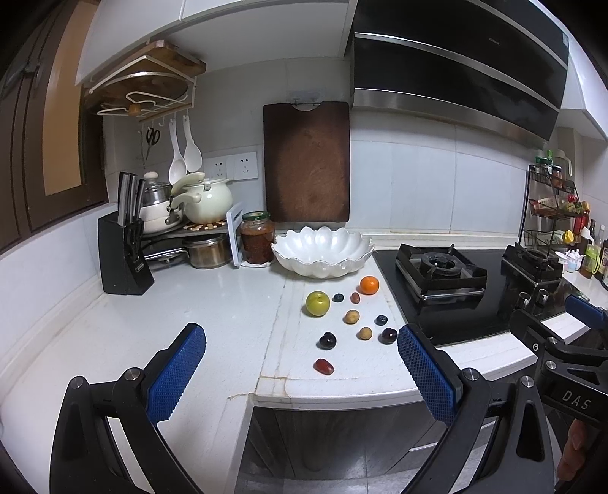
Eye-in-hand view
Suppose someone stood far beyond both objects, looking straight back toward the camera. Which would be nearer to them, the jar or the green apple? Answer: The jar
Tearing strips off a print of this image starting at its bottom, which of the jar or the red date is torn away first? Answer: The red date
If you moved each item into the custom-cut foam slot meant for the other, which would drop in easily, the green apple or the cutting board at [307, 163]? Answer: The green apple
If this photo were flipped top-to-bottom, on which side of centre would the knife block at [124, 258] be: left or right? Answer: Left
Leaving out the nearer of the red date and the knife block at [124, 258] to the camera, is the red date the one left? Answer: No
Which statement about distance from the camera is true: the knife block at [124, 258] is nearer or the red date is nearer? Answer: The red date is nearer
